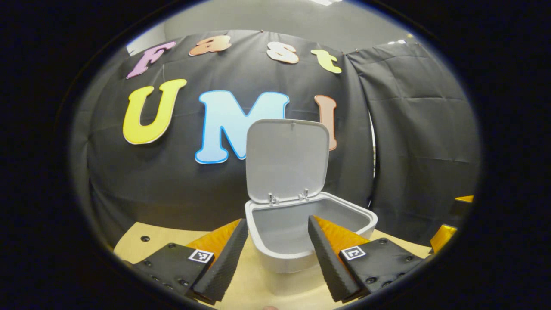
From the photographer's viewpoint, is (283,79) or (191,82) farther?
(283,79)

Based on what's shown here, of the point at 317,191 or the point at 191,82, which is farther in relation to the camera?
the point at 191,82

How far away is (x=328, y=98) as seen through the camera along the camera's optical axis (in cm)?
78.1

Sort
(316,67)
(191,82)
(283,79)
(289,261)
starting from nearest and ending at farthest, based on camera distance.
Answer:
(289,261) → (191,82) → (283,79) → (316,67)

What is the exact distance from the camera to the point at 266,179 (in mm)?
334

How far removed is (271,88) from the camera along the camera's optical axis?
0.647 m

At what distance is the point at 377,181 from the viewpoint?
2.828ft

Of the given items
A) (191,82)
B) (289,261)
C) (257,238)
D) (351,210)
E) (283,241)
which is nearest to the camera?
(289,261)

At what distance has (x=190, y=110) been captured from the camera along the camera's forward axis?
49.6 cm

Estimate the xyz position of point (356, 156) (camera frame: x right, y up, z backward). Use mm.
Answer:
(591, 14, -885)

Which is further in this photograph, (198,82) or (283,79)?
(283,79)

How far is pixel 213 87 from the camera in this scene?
21.21 inches

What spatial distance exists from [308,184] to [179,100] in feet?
2.201

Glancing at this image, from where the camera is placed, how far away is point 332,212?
0.327 metres

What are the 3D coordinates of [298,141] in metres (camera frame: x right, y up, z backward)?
(0.059, 0.048, -0.342)

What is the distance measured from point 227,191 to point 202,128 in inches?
12.98

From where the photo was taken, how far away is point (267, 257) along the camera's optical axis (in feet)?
0.457

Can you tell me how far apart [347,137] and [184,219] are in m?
1.117

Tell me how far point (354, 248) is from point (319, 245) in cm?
3.5

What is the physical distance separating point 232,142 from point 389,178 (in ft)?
3.575

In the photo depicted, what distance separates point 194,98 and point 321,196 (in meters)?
0.683

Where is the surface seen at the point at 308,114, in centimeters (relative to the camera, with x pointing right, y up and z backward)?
(18.6, 27.7, -72.4)

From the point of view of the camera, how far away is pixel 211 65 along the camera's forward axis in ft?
1.737
